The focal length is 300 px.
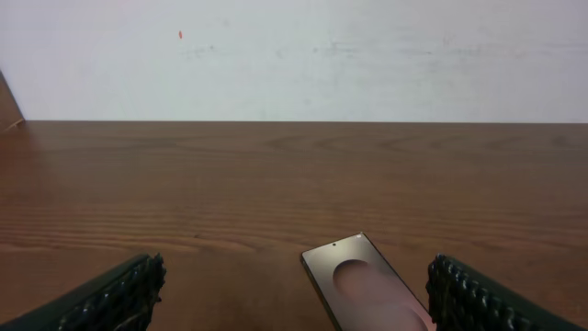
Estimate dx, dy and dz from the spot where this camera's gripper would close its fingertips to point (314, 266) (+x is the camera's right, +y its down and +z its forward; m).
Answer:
(0.018, 0.064, 0.196)

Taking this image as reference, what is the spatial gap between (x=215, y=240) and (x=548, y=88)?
27.50 inches

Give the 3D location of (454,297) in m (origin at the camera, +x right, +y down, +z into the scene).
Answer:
(0.046, 0.038, 0.086)

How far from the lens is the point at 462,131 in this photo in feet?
1.926

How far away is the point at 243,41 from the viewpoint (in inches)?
21.11

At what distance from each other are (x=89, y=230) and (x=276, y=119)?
377 millimetres

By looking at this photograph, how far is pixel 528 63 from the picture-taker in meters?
0.571

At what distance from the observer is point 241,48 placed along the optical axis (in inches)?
21.33

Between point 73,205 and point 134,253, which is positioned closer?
point 134,253

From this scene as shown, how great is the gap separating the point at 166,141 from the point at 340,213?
0.346 m

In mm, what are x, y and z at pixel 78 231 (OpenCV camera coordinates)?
(-249, 75, 337)

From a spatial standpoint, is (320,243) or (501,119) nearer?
(320,243)

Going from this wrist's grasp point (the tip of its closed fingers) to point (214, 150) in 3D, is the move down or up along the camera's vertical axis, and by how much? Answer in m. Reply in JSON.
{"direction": "up", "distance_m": 0.060}

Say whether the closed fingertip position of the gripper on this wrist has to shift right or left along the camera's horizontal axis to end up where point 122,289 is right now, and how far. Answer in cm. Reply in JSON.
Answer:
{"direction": "left", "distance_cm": 4.6}

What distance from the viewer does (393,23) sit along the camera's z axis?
0.527m

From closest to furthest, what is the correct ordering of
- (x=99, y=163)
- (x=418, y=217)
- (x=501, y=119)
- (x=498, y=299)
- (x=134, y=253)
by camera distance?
(x=498, y=299)
(x=134, y=253)
(x=418, y=217)
(x=99, y=163)
(x=501, y=119)

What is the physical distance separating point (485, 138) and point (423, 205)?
0.915 feet

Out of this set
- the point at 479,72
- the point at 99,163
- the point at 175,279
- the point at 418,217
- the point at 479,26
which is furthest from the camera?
the point at 479,72

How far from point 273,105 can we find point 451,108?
0.368m

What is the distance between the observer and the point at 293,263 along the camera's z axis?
0.998 ft

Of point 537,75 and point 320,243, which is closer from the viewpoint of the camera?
point 320,243

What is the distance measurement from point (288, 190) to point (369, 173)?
13.2 cm

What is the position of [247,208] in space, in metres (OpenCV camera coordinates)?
(-0.062, 0.054, 0.378)

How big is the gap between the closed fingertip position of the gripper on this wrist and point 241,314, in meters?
0.192

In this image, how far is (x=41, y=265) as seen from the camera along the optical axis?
0.971 ft

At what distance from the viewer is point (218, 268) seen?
0.975 feet

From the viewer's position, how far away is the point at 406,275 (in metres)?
0.293
